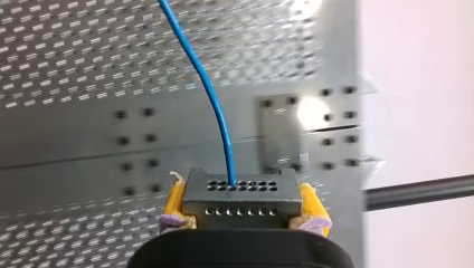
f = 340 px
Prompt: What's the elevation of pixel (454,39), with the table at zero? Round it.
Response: About 0 cm.

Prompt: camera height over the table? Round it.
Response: About 40 cm.

